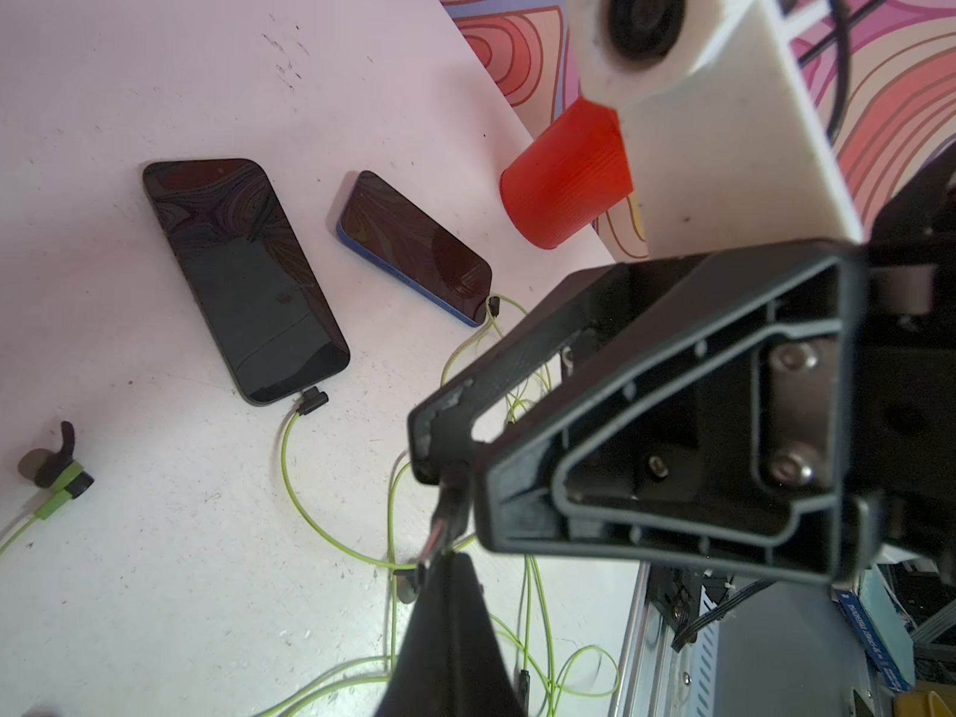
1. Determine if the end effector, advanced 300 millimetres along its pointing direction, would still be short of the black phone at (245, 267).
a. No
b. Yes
a.
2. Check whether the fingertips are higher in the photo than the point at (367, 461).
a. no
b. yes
a.
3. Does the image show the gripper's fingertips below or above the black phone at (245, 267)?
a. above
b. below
b.
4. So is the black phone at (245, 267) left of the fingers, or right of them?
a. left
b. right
a.
